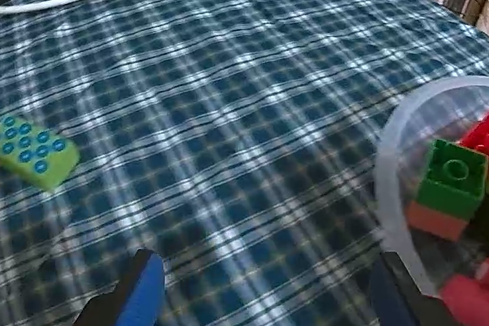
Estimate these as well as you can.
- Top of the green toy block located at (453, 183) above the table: 0.043 meters
